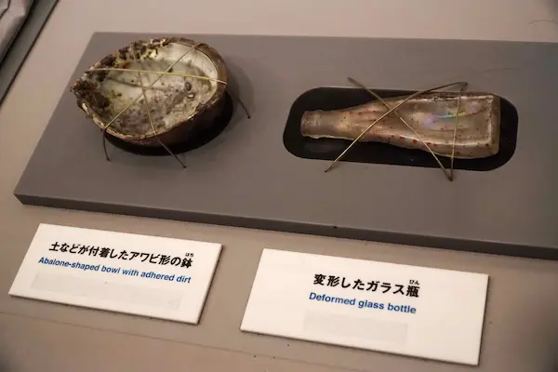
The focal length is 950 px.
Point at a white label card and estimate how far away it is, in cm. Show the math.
Position in the image: (369, 305)
Opposite edges: (252, 290), (483, 320)
Span in the image = √((483 - 252)² + (320 - 290)²) = 233 px
True span ≈ 18.0 cm
Distance = focal length × true span / span in the image = 950 × 18.0 / 233 = 73.4 cm
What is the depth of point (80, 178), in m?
0.85
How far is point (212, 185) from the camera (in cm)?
81.4
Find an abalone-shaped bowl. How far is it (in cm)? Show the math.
Position in the image: (164, 97)
Opposite edges: (78, 100), (225, 82)
Span in the image = √((225 - 78)² + (100 - 82)²) = 148 px
True span ≈ 13.5 cm
Distance = focal length × true span / span in the image = 950 × 13.5 / 148 = 86.7 cm
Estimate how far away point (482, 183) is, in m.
0.76
